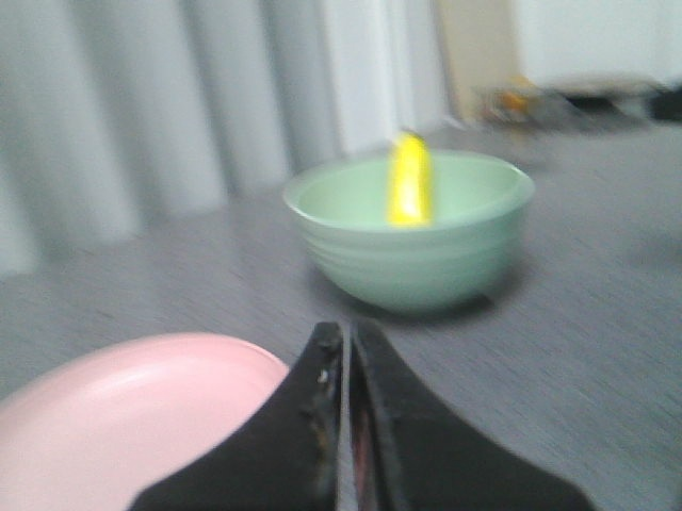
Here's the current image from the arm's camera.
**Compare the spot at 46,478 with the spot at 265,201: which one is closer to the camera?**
the spot at 46,478

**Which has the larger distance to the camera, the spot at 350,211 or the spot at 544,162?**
the spot at 544,162

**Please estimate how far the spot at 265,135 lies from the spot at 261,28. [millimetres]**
159 millimeters

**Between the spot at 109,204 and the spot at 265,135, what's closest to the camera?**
the spot at 109,204

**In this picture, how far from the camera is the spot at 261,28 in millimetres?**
783 millimeters

